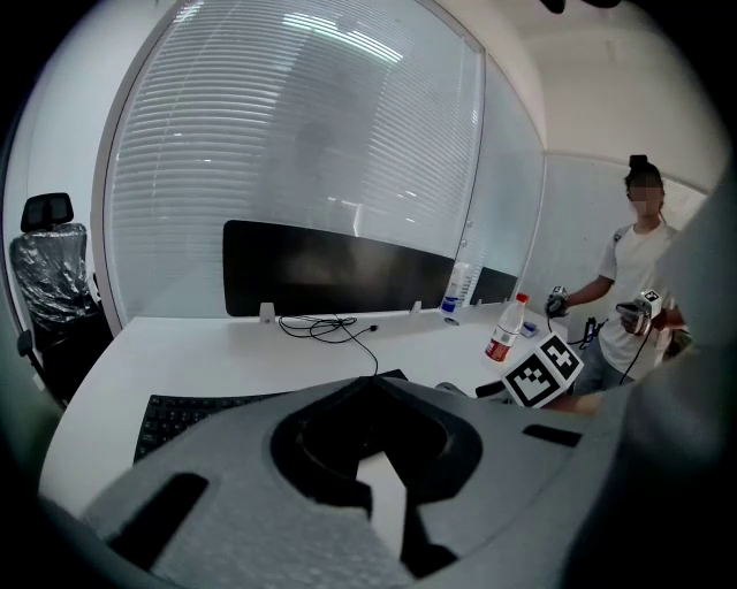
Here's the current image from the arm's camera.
what is distance between point (308, 345) and point (302, 367)
In centimeters, please. Answer in JSON.
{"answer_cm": 7.1}
Compared with point (481, 308), is point (308, 345) closer to the camera? Answer in JSON.
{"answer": true}
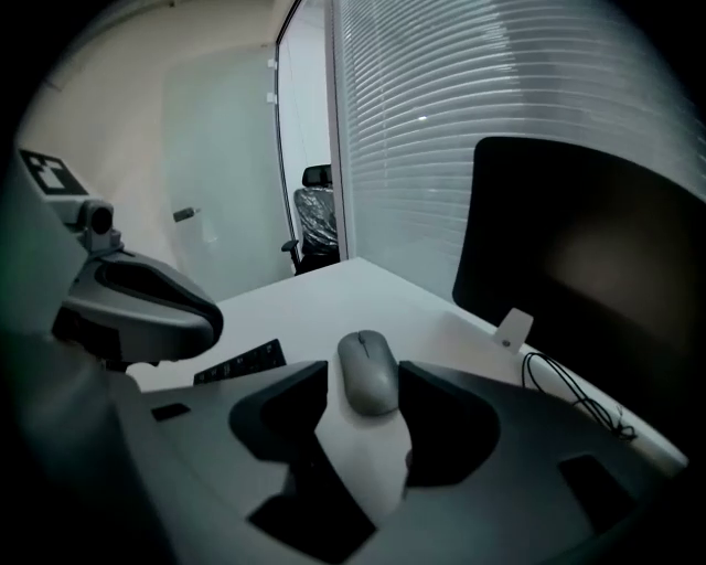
what is distance between point (290, 234) and the grey mouse at (368, 372)
In centimeters, please. Answer in JSON.
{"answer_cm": 138.6}
Compared with the grey mouse at (368, 372), is point (445, 342) closer to the camera? Answer in JSON.
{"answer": false}
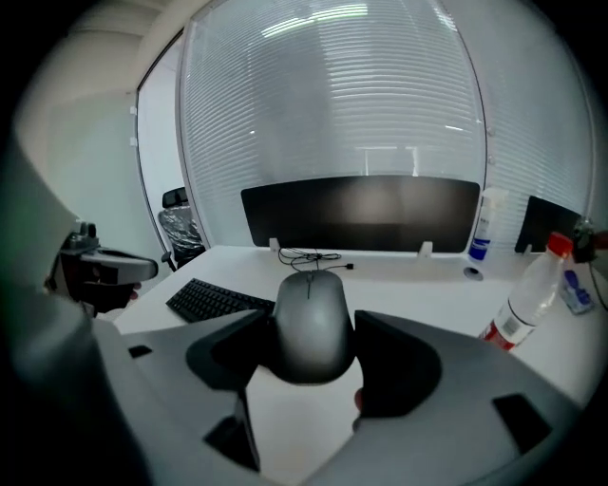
what is distance between point (272, 284) and point (308, 284)
In centimeters, please. Answer in JSON.
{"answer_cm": 30.7}
Compared with point (308, 284), is point (359, 295) closer to the camera? Answer in JSON.
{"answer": false}
